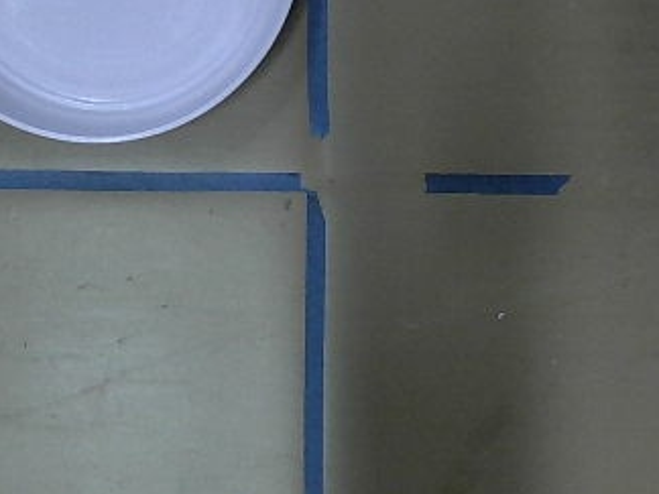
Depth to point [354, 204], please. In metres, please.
0.482 metres

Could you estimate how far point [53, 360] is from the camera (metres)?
0.491 metres

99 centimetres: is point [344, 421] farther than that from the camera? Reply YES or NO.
NO

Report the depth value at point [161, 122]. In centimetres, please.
46.4 centimetres

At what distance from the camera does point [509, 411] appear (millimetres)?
495 millimetres

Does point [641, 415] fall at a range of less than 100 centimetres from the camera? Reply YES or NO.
YES

